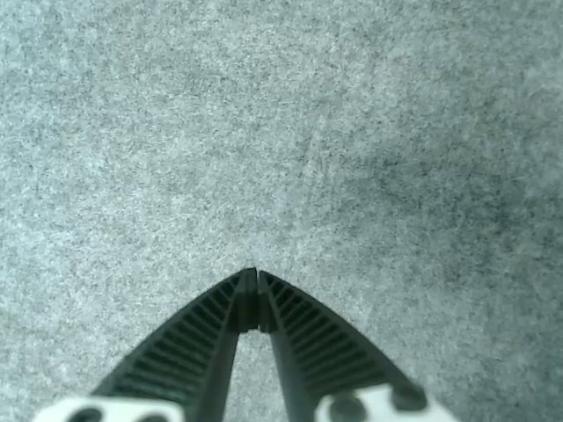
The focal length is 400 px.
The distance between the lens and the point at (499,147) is 193 millimeters.
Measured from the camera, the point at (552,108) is 189 millimeters away.
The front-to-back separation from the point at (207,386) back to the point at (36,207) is 139 millimeters.
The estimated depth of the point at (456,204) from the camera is 197 millimeters.
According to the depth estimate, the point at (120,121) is 214 millimeters from the camera.
